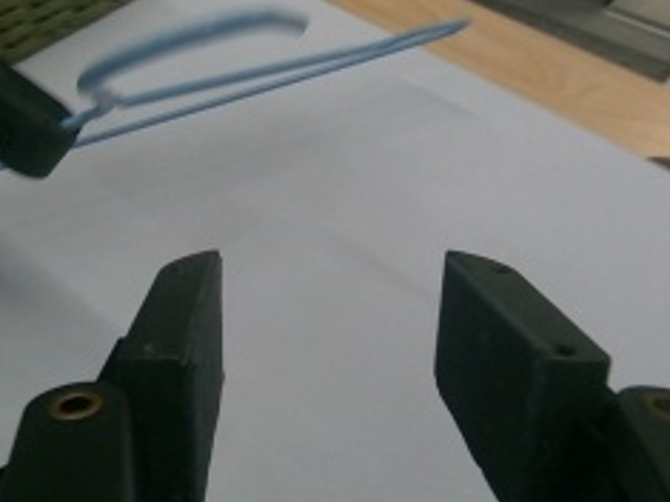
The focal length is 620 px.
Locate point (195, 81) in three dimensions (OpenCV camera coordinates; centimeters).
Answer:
(-8.8, -10.5, 38.3)

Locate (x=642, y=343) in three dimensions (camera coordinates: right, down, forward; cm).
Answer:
(13.7, 4.2, 29.1)

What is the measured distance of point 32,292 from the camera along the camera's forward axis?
0.283 metres

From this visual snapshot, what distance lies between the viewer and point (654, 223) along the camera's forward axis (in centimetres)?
33.5

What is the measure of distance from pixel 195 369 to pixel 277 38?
37.6 cm

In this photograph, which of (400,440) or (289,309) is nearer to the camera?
(400,440)

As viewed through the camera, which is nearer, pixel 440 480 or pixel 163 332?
pixel 163 332

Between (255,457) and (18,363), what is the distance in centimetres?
11.4

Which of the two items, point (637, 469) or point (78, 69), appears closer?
point (637, 469)

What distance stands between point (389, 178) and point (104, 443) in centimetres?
29.4

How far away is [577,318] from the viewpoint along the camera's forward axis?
297 millimetres

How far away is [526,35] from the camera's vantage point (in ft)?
1.518

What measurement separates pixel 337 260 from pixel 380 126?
0.101 m

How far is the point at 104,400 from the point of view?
0.214 feet

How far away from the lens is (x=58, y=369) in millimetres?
260

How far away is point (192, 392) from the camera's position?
2.79 inches

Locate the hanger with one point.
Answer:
(215, 29)

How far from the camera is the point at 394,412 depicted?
0.858 feet
